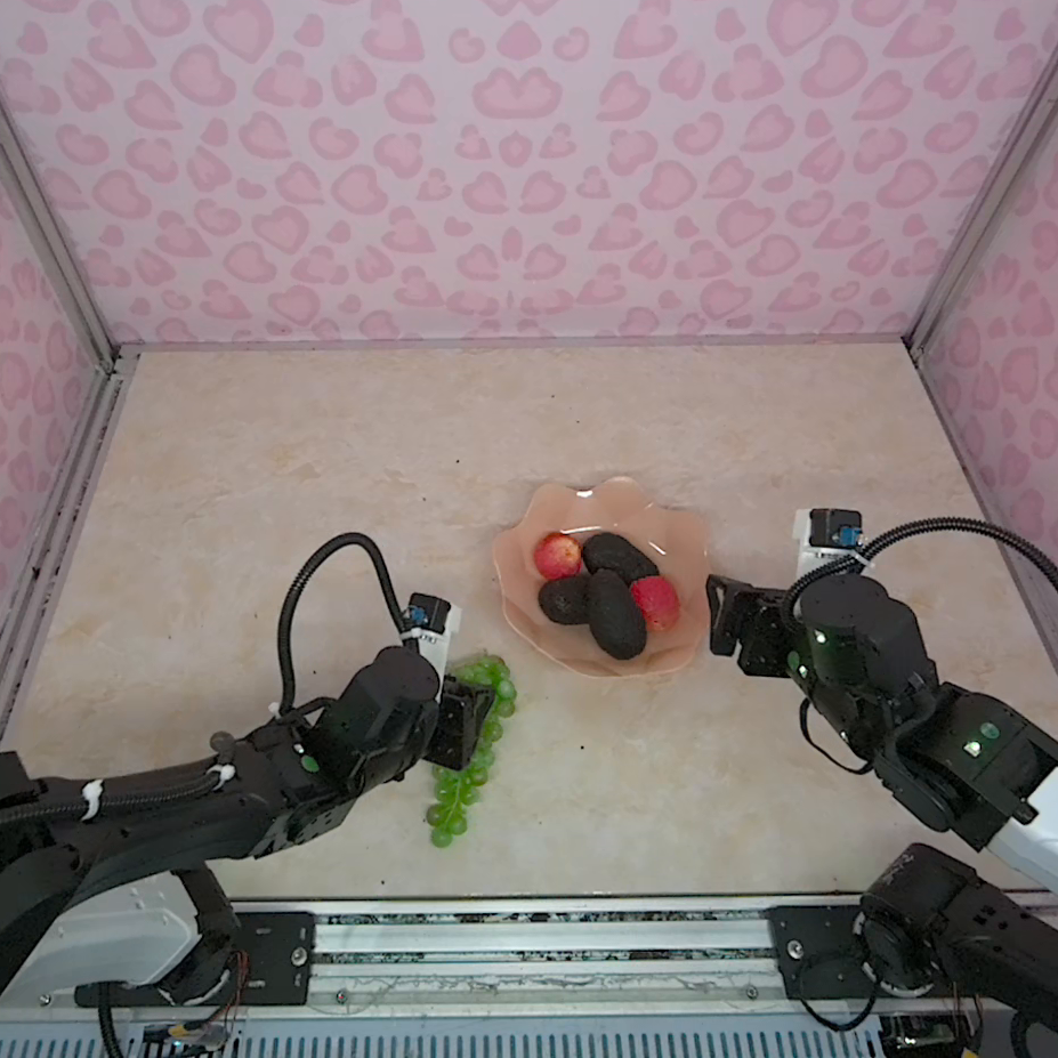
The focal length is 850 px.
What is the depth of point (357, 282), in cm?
118.9
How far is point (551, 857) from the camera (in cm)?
80.7
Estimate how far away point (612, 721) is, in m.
0.890
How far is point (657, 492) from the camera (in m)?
1.072
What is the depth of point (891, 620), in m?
0.552
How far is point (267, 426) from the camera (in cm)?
115.1
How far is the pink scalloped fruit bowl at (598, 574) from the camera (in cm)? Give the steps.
Physical span ≈ 23.2 cm
Edge pixels: (582, 673), (613, 476)
Span in the image = √((613 − 582)² + (673 − 476)²) = 199 px
Distance = focal length × physical span ÷ span in the image = 850 × 23.2 ÷ 199 = 99.1 cm
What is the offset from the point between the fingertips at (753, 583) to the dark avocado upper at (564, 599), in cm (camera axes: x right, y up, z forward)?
-15.9, -4.3, 13.2
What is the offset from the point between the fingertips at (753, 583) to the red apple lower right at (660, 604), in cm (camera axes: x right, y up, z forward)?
-6.0, -4.4, 11.6
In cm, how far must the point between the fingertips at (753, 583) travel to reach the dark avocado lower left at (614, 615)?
15.5
